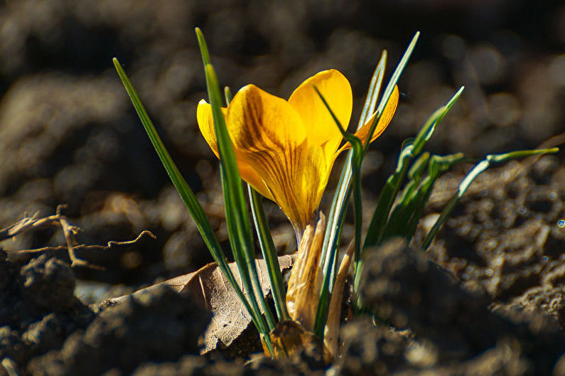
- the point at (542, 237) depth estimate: 22 centimeters
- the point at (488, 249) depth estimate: 23 centimeters
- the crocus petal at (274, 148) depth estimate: 19 centimeters
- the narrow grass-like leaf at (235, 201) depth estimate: 17 centimeters
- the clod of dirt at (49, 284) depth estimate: 17 centimeters
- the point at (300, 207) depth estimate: 20 centimeters
